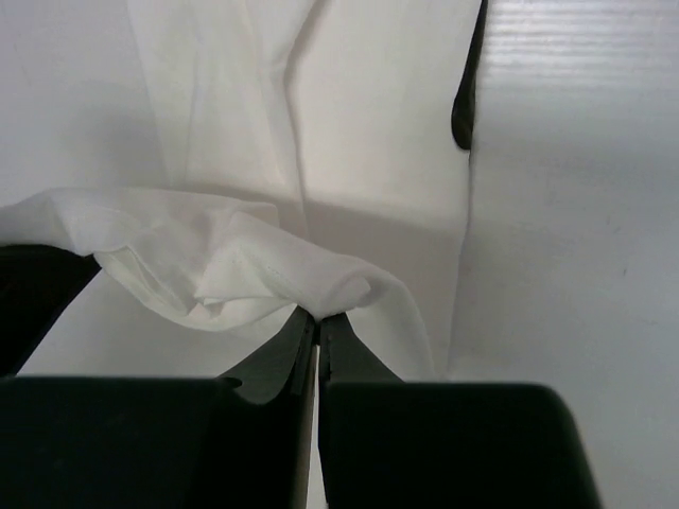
Work out how far the spot at pixel [419, 21] is from the camera's viewpoint. Answer in m. Format: JSON -> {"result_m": 0.200}
If I'm looking through this camera, how far away is the spot at pixel [262, 262] (m)? Format: JSON -> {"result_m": 0.147}
Give the depth of the spot at pixel [327, 170] relative to the camera. Answer in m. Format: JSON -> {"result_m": 0.244}
Has the spot at pixel [58, 330] got more than 0.7 meters of space between it and the camera? Format: JSON -> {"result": false}
I'd like to know which is nearer the camera: the spot at pixel [577, 216] or the spot at pixel [380, 220]. Format: JSON -> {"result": "spot at pixel [577, 216]"}
What's the range from the camera to the spot at pixel [412, 278] (m)? Format: JSON -> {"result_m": 0.250}
